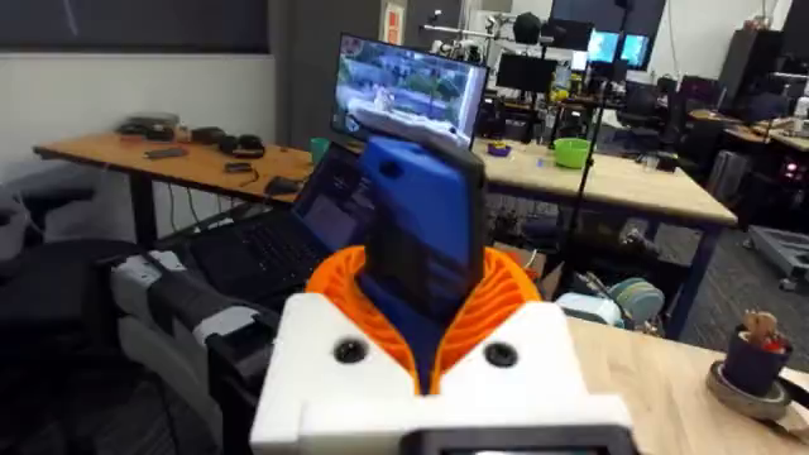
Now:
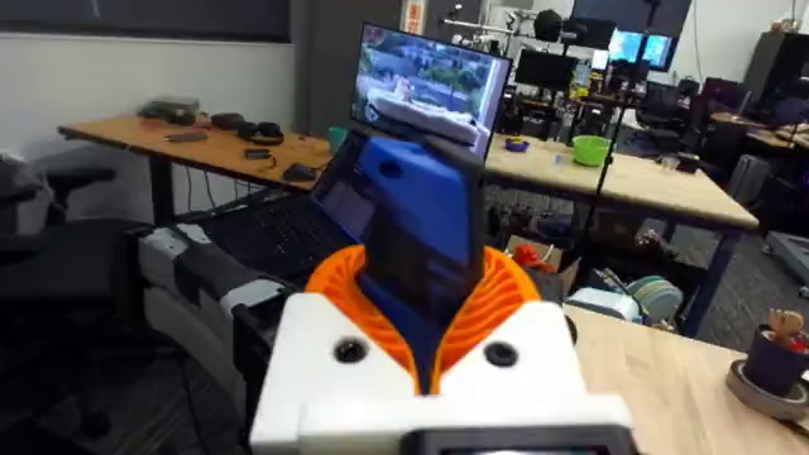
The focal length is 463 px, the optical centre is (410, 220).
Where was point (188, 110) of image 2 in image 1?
[168, 125]
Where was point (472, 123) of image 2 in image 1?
[452, 130]
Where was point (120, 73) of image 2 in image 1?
[97, 91]
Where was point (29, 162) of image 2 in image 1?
[4, 184]
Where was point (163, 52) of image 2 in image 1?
[140, 68]
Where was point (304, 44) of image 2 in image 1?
[283, 56]
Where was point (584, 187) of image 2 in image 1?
[567, 189]
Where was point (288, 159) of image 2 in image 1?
[270, 172]
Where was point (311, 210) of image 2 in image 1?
[293, 225]
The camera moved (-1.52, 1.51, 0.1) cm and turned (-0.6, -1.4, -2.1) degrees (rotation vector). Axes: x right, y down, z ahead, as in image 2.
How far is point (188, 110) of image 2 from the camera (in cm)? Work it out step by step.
Match in image 1: (168, 125)
Lens distortion: small
Without the rotation = (168, 125) rotated by (0.6, 1.4, 2.1) degrees = (185, 113)
Shift in x = 185 - 188 = -3 px, too small to triangulate
Estimated depth ≈ 215.0 cm
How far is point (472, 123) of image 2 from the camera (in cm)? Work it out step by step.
Match in image 1: (452, 130)
Lens distortion: small
Without the rotation = (452, 130) rotated by (0.6, 1.4, 2.1) degrees = (467, 127)
Shift in x = 467 - 472 = -5 px, too small to triangulate
Estimated depth ≈ 143.6 cm
